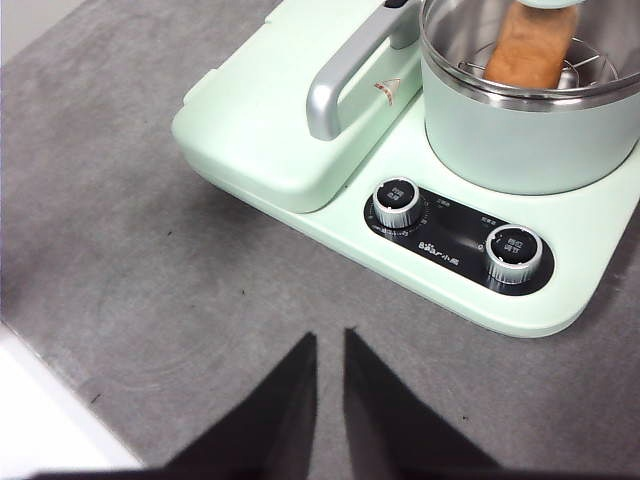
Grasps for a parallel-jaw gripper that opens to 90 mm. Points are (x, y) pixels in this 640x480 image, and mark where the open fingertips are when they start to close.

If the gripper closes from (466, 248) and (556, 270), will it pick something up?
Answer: Yes

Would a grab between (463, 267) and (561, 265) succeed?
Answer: Yes

